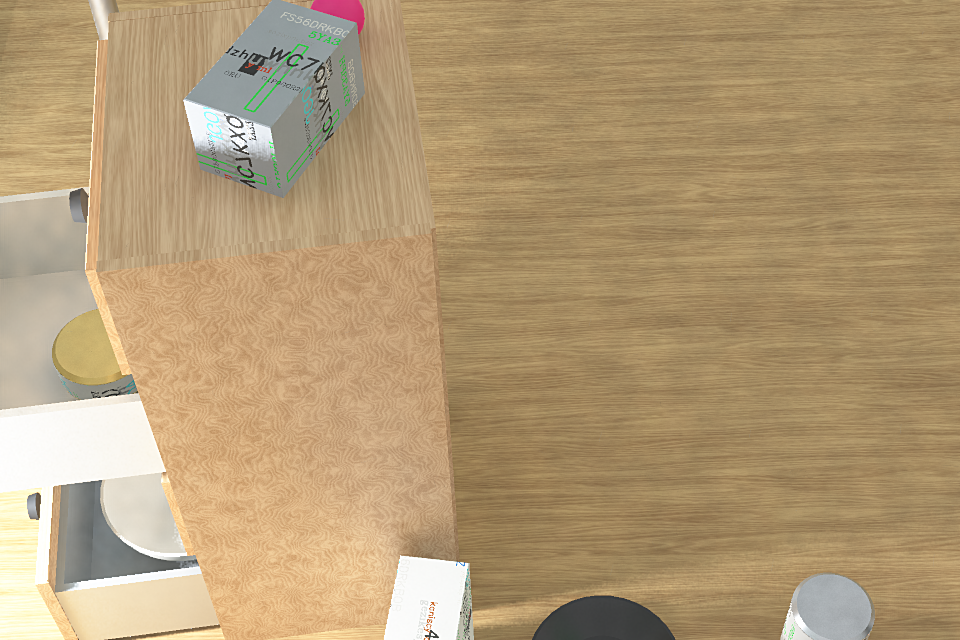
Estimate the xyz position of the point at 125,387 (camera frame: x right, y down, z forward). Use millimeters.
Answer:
(-303, 58, 1231)

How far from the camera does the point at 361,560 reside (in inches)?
51.88

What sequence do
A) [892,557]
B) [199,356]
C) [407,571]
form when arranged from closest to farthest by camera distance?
[199,356] < [407,571] < [892,557]

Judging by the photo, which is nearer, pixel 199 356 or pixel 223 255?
pixel 223 255

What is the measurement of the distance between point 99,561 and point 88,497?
6.7 cm

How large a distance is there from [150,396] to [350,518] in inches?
9.68

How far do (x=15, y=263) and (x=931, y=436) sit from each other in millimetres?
951

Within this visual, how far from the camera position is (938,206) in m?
1.75

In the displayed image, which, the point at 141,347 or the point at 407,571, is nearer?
the point at 141,347

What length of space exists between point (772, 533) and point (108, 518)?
0.67m

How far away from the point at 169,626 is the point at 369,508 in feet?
0.94

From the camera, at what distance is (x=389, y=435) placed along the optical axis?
1172 mm

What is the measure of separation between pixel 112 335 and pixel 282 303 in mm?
133

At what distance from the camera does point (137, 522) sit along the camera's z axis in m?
1.46

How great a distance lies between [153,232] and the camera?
1003mm

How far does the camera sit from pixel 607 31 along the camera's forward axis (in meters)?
1.98

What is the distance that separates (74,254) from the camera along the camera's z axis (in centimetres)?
132.5

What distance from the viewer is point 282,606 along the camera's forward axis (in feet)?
4.47

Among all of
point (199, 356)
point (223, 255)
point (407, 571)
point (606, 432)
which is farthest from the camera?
point (606, 432)

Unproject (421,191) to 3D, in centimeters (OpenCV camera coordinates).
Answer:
(-4.1, -9.1, 102.1)

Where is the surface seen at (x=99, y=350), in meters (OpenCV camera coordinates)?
(-0.326, 0.026, 1.235)

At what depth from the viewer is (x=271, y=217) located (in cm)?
100.9
